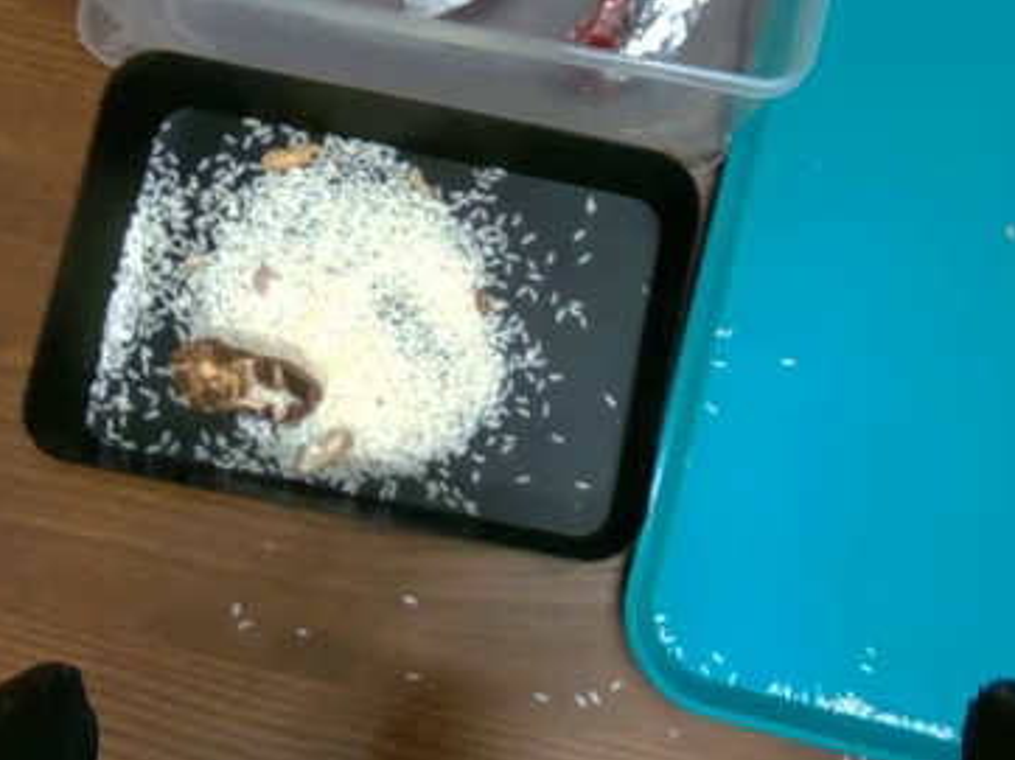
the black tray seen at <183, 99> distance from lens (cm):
43
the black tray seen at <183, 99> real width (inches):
7
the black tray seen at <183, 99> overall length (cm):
28
